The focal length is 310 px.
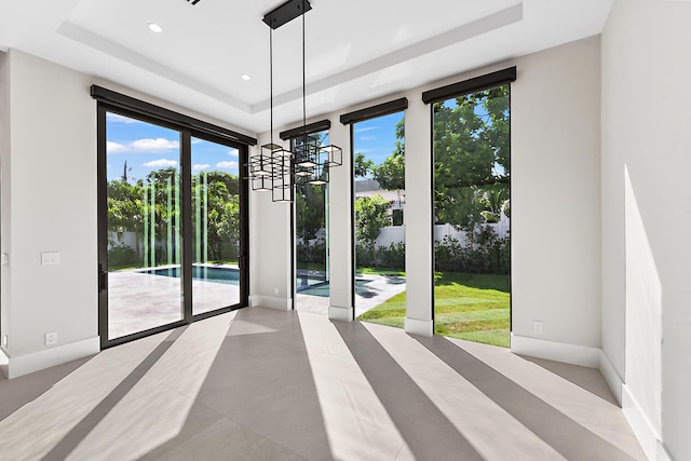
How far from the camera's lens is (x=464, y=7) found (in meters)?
2.56

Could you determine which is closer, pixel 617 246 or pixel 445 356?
pixel 617 246

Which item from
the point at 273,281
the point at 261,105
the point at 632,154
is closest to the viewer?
the point at 632,154

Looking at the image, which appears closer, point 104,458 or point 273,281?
point 104,458

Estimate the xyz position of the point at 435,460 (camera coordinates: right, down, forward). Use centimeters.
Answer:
(49, 126, 170)

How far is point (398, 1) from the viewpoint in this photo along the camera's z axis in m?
2.52

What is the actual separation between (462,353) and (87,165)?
170 inches

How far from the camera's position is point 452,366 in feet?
9.29

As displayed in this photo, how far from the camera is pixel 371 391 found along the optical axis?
2.43m

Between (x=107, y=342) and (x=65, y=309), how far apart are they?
585 millimetres

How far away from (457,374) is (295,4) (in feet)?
11.0

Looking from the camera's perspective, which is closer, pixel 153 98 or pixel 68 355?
pixel 68 355

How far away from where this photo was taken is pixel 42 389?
8.19 feet

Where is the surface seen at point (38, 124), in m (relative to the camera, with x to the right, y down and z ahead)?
(-2.88, -0.99, 2.92)

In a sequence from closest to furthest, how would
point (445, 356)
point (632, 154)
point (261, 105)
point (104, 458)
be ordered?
point (104, 458)
point (632, 154)
point (445, 356)
point (261, 105)

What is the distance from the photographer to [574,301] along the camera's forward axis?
2.84 m

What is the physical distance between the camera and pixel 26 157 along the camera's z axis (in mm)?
2836

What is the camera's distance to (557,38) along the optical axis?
278cm

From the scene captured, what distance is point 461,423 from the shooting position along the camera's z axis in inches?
79.2

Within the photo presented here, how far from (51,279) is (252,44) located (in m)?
2.98

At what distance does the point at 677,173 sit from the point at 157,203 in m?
4.79

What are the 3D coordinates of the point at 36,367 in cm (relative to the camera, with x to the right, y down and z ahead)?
(-284, 126, 285)

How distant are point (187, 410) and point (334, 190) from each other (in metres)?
3.05
